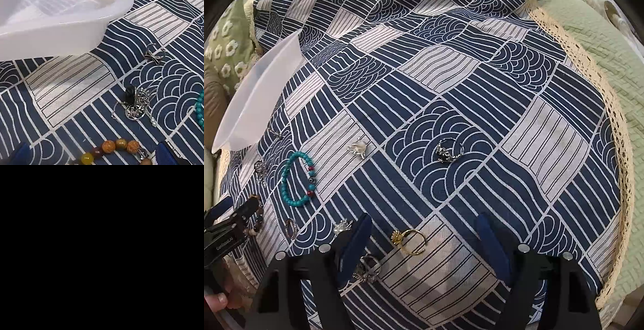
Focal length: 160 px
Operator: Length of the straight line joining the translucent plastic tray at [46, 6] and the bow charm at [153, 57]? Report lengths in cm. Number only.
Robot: 19.0
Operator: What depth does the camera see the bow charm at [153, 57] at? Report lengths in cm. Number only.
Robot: 16.6
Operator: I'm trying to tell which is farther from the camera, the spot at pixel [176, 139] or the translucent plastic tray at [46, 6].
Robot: translucent plastic tray at [46, 6]
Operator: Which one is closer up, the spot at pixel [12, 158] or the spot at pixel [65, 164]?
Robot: spot at pixel [12, 158]
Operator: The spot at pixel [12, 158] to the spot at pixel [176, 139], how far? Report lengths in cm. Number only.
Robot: 13.2
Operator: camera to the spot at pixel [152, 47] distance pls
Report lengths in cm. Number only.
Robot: 17.3
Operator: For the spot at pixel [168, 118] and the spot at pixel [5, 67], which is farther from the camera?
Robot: spot at pixel [5, 67]
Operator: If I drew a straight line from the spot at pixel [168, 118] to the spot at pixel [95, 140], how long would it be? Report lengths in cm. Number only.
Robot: 7.0
